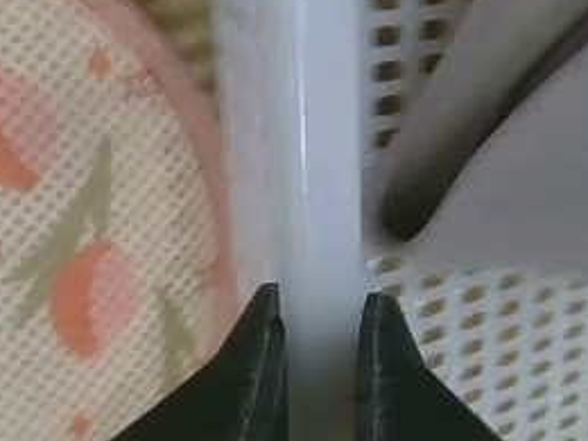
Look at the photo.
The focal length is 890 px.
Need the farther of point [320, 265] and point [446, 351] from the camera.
point [446, 351]
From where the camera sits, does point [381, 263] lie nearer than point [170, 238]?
no
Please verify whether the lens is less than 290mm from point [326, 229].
yes
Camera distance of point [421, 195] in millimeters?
238
